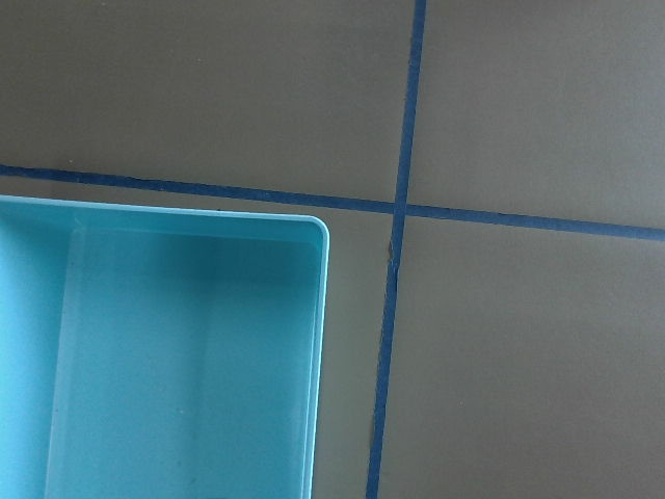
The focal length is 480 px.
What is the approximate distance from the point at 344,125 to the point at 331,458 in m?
0.298

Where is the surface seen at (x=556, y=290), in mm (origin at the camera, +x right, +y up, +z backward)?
(197, -38, -426)

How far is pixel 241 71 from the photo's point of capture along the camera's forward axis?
1.464 ft

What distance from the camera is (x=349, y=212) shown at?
435 millimetres

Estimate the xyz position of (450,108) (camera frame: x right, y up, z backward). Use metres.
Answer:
(0.107, 0.127, -0.439)

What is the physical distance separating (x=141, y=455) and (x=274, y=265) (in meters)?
0.202

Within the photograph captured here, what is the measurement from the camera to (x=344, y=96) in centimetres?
44.3

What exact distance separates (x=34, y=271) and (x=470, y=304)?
36.7 centimetres

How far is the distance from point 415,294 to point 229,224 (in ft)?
0.574

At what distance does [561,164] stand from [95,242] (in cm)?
42.6

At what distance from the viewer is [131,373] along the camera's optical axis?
424 millimetres

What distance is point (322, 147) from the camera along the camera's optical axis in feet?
1.443

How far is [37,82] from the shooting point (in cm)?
44.9

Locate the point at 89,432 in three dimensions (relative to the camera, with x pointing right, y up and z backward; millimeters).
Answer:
(-214, -162, -420)

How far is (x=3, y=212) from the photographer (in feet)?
1.138

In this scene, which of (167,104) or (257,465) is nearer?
(257,465)

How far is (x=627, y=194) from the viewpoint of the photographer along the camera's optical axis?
1.412ft

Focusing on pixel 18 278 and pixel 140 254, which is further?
pixel 140 254

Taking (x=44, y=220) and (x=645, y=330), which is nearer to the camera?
(x=44, y=220)

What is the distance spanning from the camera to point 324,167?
0.438 meters

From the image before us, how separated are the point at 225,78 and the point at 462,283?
287 mm
